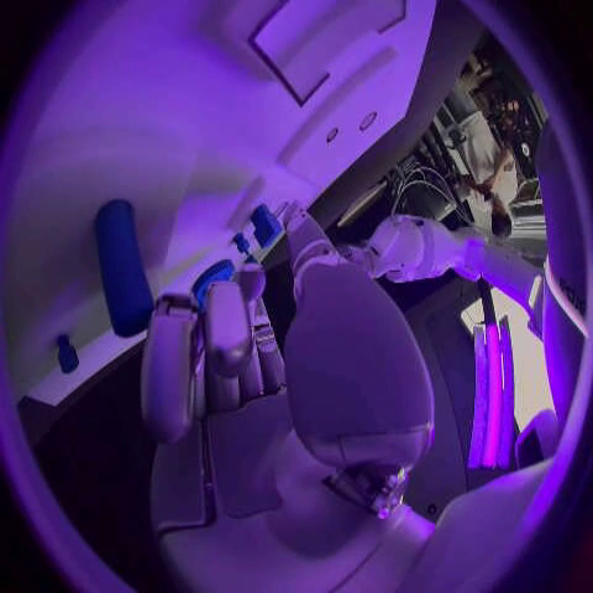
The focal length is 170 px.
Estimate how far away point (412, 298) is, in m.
2.40
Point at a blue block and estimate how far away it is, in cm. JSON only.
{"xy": [268, 227], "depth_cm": 13.5}
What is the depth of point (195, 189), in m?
0.08
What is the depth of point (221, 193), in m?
0.10
